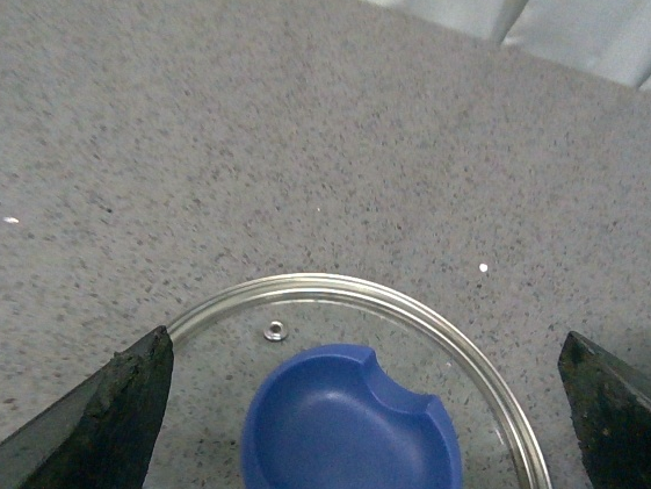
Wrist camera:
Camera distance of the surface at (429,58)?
About 36.4 centimeters
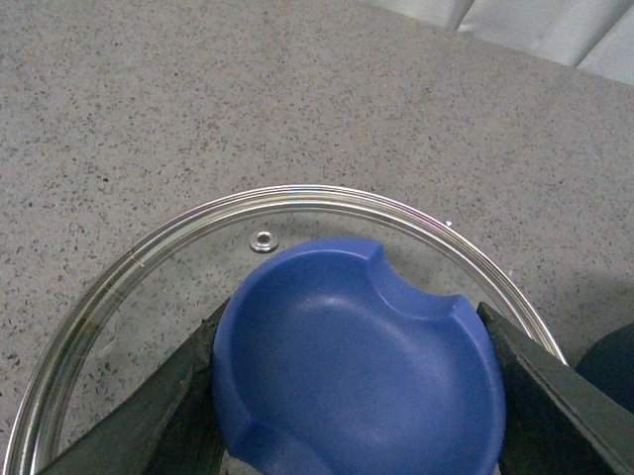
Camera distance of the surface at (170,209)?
About 19.6 centimeters
